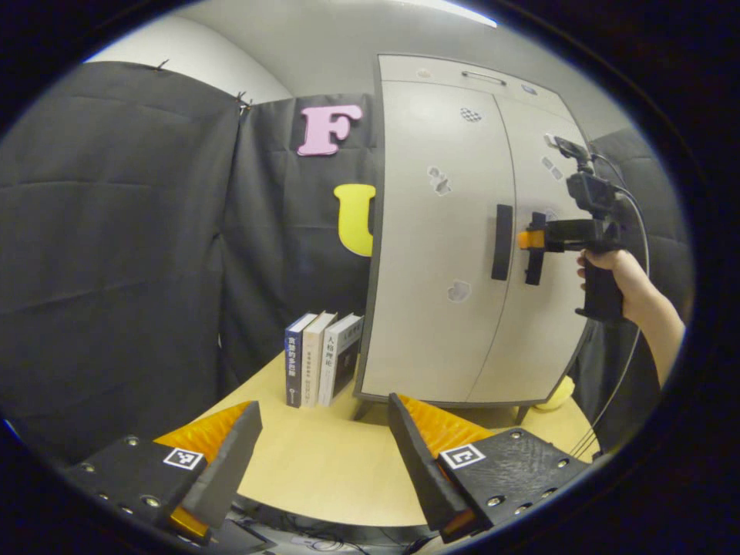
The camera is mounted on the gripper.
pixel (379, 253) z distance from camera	49.1 centimeters.
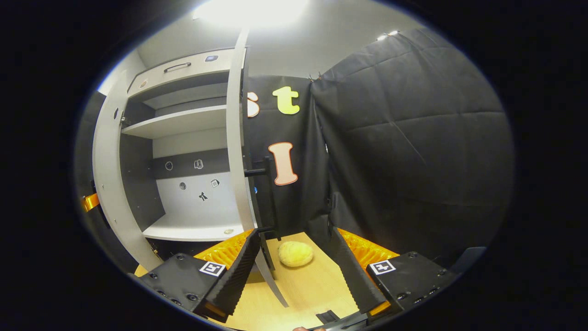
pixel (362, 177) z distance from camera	79.2 centimeters.
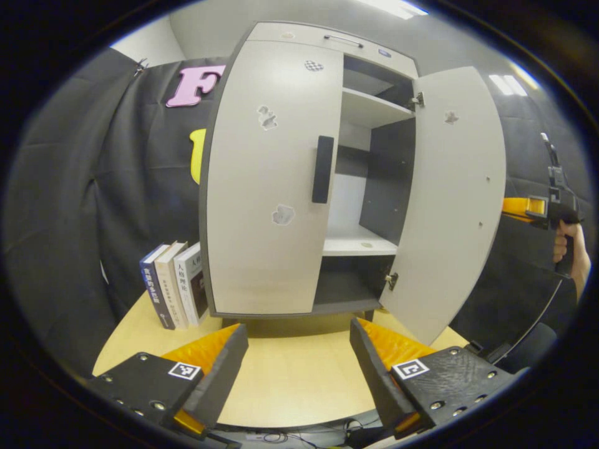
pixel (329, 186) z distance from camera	40.8 centimeters.
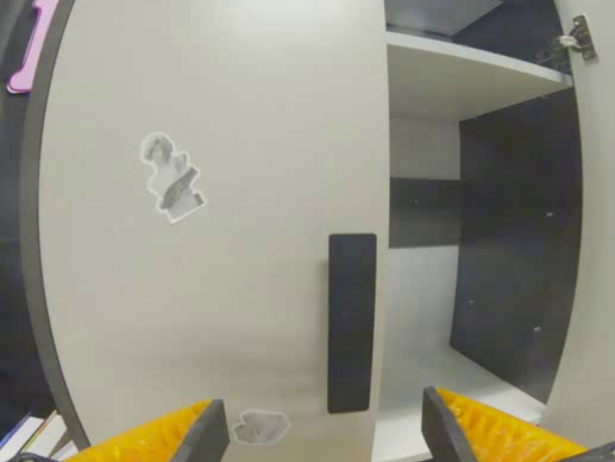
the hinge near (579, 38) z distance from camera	28.1 centimeters.
